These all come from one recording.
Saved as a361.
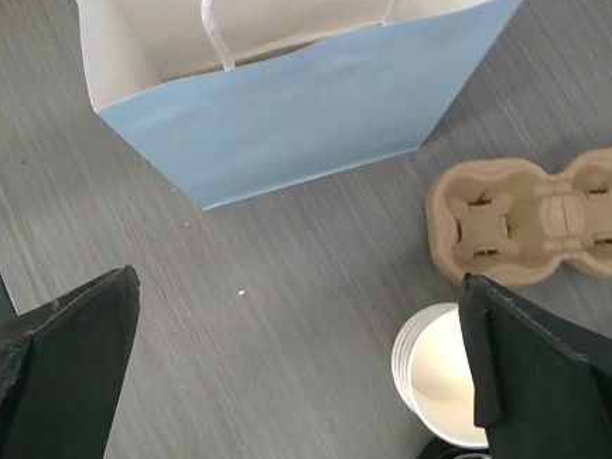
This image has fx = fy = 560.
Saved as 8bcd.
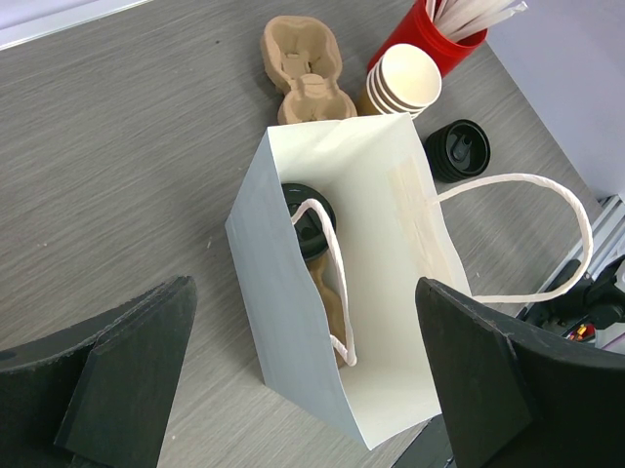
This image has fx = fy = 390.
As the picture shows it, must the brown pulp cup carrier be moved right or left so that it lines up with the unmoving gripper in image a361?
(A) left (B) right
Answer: A
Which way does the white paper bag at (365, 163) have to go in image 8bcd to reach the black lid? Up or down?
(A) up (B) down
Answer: B
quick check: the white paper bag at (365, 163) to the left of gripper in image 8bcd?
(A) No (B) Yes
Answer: A
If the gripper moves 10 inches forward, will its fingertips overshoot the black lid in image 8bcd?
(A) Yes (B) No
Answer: A
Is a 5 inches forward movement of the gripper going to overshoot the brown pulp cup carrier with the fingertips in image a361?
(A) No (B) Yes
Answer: A
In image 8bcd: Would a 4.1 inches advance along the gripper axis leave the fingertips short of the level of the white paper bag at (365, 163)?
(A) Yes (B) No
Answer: A
